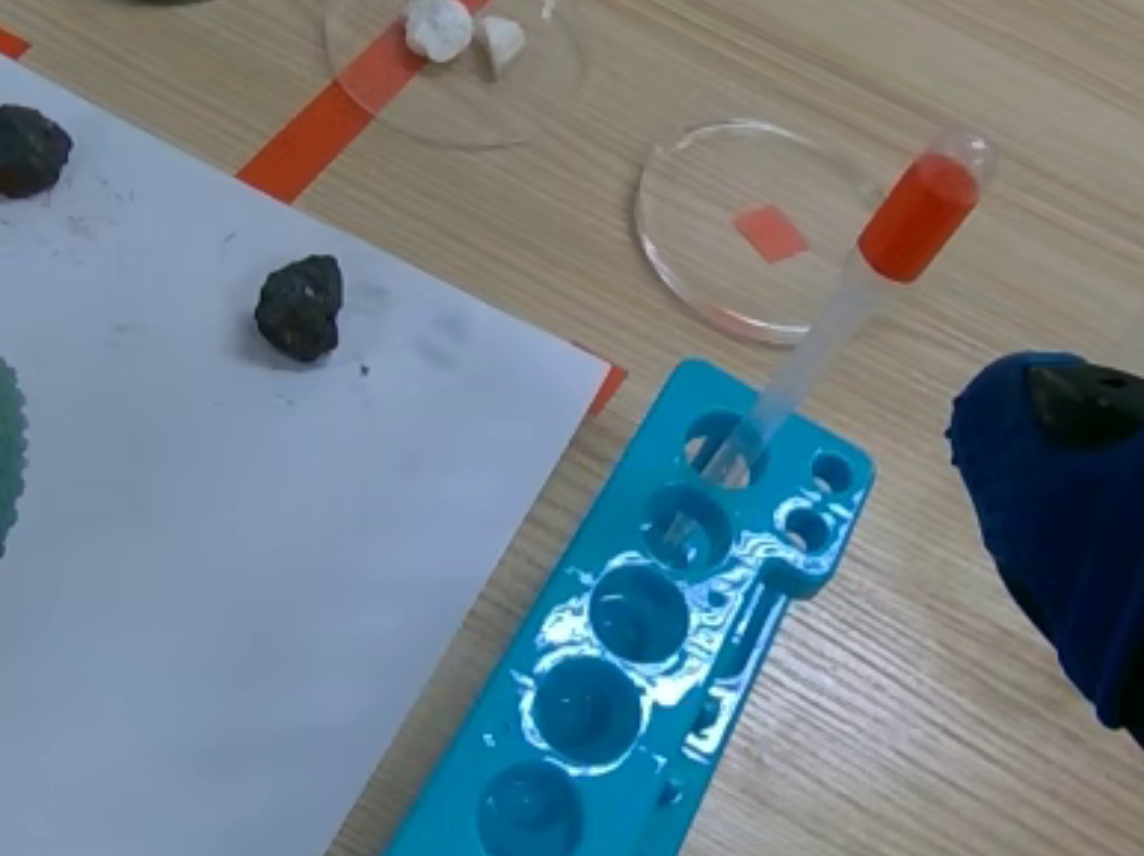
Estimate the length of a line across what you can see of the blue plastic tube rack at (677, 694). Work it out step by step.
Physical size ≈ 4.6 cm
Edges: (469, 708), (686, 830)
Size in pixels = √((686 − 469)² + (830 − 708)²) = 249 px
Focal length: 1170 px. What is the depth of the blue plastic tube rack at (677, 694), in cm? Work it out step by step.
Distance = focal length × physical size / size in pixels = 1170 × 4.6 / 249 = 21.6 cm
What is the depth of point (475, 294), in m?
0.348
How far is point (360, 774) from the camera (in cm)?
26.7
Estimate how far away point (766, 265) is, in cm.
37.8
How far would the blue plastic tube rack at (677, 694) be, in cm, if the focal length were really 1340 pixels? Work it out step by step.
Distance = focal length × physical size / size in pixels = 1340 × 4.6 / 249 = 24.8 cm
